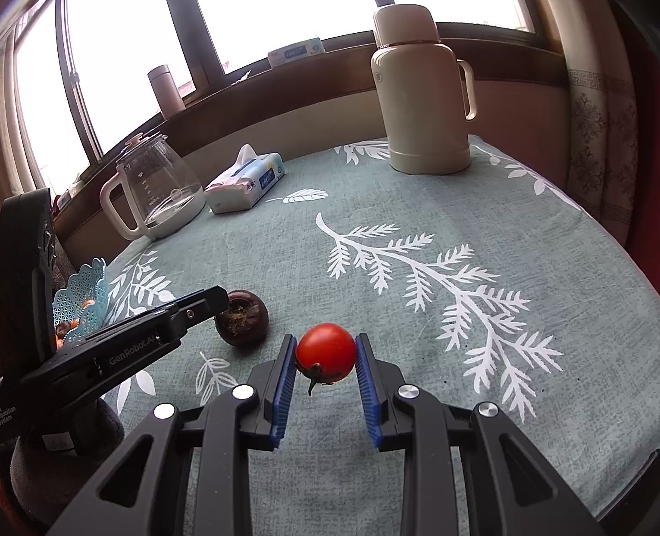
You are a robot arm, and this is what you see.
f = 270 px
Give a pixel on the tomato, and its distance along the optical axis in millimeters.
(325, 353), 106 millimetres

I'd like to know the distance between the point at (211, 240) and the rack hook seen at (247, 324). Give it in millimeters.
No rack hook visible

